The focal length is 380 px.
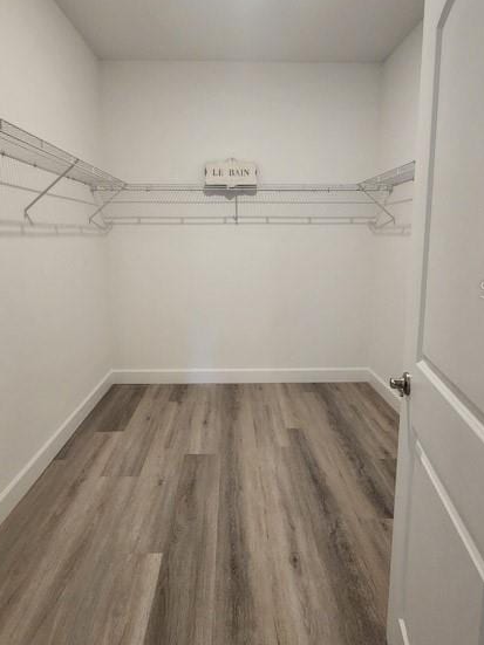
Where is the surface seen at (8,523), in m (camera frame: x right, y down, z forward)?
(-1.04, 0.89, 1.78)

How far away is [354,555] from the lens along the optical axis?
1621 millimetres

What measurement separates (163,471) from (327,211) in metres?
2.24

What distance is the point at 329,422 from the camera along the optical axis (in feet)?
8.80

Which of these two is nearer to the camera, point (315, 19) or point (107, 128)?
point (315, 19)

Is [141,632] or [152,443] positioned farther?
[152,443]

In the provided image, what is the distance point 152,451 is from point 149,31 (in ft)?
8.71

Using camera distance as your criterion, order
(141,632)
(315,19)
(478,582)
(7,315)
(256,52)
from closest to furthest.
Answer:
(478,582) < (141,632) < (7,315) < (315,19) < (256,52)

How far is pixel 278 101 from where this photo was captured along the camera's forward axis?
280 centimetres

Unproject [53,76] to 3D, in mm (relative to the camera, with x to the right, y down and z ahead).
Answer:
(-1091, -1430, 2060)

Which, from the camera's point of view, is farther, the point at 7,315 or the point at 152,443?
the point at 152,443

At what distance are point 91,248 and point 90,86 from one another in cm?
118

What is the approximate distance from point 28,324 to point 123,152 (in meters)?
1.65

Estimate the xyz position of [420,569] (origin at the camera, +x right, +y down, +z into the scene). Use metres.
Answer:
(0.42, 0.57, 0.95)

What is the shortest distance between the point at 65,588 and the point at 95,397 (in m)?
1.57

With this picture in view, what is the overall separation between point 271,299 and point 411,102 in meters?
1.71

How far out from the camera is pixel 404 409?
1.12 meters

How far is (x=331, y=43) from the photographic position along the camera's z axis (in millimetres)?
2459

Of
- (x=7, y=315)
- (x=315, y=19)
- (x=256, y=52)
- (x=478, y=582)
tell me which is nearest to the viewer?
(x=478, y=582)

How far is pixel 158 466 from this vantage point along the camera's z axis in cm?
218

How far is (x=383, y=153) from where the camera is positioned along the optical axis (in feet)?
9.31

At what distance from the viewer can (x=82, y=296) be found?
2610 mm

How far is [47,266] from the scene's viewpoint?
212 centimetres
